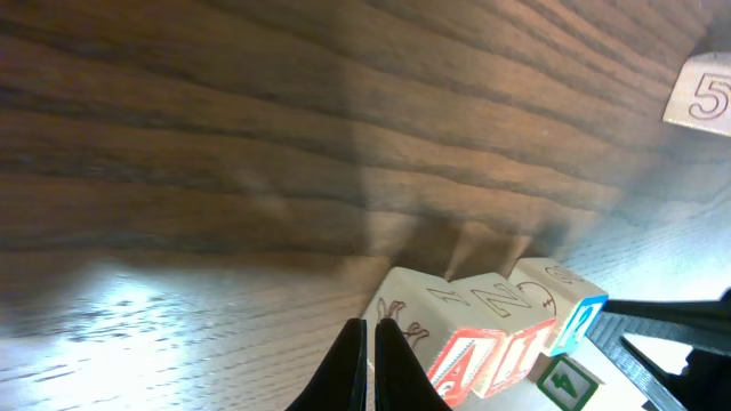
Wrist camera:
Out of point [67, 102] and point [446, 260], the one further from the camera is point [446, 260].
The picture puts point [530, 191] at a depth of 6 inches.
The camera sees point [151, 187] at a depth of 3 inches.
